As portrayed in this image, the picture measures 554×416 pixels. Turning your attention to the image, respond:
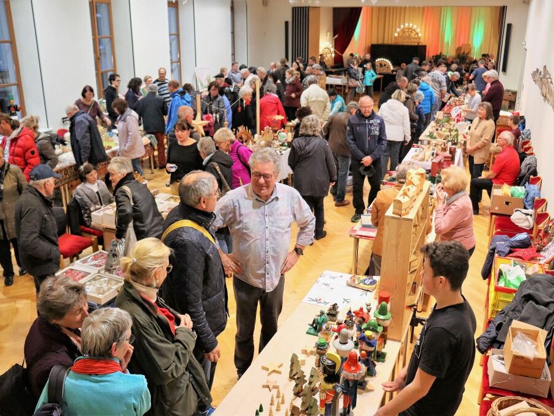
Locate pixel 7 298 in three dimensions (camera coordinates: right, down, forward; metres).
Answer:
(-2.79, 0.94, 5.32)

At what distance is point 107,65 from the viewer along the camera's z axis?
1137cm

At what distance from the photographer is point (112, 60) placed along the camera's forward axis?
1150 centimetres

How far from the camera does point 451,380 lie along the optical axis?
2373mm

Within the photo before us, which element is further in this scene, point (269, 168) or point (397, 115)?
point (397, 115)

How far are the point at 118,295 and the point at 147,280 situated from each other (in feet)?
0.62

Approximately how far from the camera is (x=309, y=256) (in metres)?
6.24

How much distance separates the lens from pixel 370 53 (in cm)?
2298

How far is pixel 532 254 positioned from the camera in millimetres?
4722

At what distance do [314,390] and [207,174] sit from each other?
54.9 inches

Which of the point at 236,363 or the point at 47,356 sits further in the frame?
the point at 236,363

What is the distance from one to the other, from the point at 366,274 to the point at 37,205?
3.33 meters

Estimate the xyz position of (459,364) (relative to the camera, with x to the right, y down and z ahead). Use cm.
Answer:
(82, 70, 230)

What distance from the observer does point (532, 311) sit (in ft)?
11.8

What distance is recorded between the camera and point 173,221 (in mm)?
3023

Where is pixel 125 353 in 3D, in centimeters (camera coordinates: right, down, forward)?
(-67, 65, 228)

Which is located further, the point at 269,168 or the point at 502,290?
the point at 502,290

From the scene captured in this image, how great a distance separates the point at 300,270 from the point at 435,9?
19.7 meters

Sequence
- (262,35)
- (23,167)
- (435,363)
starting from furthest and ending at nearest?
1. (262,35)
2. (23,167)
3. (435,363)

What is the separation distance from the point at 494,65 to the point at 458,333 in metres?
15.8

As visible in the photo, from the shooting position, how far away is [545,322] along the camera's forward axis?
355 centimetres

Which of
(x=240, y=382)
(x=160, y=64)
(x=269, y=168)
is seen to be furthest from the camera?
(x=160, y=64)

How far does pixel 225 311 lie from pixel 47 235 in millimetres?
2052
